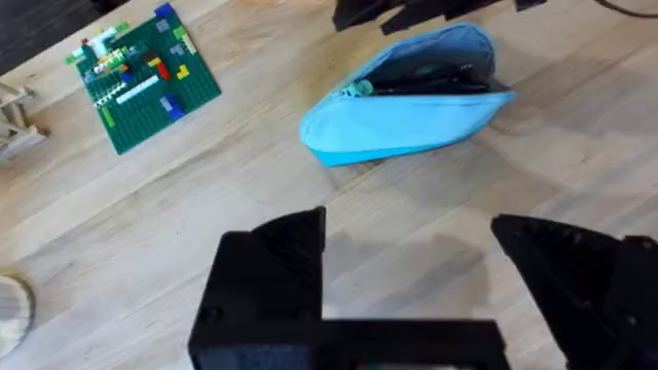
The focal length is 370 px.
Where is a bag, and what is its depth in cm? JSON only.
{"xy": [411, 98], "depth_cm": 36.9}
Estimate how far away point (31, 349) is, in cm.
46.3
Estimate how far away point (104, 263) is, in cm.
47.5
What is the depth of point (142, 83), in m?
0.512
